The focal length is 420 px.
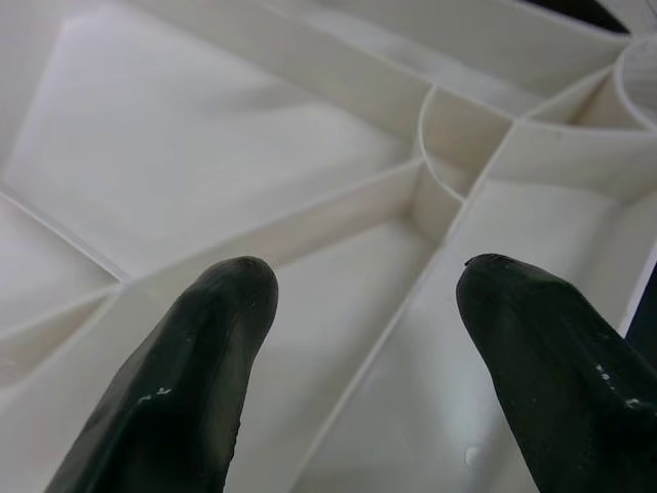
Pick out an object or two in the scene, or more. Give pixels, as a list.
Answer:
- underside (308, 340)

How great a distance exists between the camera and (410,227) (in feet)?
0.485

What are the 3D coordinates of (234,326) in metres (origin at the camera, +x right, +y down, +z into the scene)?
(-0.016, 0.014, 0.070)

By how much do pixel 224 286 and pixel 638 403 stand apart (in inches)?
2.57

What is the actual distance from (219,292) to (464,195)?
0.110m

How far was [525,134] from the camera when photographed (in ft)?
0.472

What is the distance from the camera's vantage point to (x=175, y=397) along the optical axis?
56mm

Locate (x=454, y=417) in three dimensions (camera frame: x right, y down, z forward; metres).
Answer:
(0.033, 0.047, 0.113)

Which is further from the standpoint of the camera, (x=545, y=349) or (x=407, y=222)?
(x=407, y=222)

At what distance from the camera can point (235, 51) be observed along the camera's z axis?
0.203 meters

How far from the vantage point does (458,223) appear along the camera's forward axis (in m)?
0.137

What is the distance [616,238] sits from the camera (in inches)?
5.55

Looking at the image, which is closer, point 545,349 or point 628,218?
point 545,349

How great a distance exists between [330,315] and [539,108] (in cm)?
11.3

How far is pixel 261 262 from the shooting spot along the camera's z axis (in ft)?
0.315

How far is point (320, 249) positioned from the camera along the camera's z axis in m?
0.148

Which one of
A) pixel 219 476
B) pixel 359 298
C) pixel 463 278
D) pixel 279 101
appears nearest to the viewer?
pixel 219 476

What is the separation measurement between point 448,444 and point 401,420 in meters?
0.013
